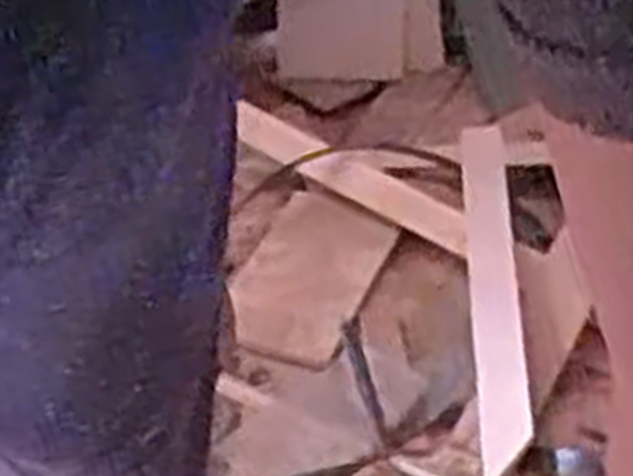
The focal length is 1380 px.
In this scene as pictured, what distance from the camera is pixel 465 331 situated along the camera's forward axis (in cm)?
146.5

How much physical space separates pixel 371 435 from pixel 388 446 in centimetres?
2.1

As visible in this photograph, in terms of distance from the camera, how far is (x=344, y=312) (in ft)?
4.89

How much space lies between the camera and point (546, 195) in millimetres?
1588

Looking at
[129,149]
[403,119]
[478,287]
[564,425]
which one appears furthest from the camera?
[403,119]

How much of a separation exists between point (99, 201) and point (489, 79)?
1248mm

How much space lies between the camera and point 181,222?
0.66 meters

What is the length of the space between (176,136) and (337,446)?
30.41 inches

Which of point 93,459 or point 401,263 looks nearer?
point 93,459

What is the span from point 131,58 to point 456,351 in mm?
905

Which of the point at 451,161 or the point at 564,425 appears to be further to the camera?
the point at 451,161

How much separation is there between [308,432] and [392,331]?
0.547ft

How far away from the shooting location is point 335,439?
1.36 metres

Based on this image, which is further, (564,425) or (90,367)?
(564,425)

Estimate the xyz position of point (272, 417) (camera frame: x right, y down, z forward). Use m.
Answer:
(-0.044, 0.181, 1.385)

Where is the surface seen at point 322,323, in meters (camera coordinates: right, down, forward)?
(0.007, 0.091, 1.478)

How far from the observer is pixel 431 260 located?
152.8cm

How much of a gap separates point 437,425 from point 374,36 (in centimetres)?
70.1

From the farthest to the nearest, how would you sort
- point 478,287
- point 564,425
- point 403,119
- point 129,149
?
1. point 403,119
2. point 478,287
3. point 564,425
4. point 129,149

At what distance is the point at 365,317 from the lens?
4.891 ft

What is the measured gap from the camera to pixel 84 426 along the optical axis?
66.4 cm

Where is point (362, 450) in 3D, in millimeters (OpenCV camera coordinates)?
(45, 208, 1352)

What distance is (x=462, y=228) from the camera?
5.143 ft
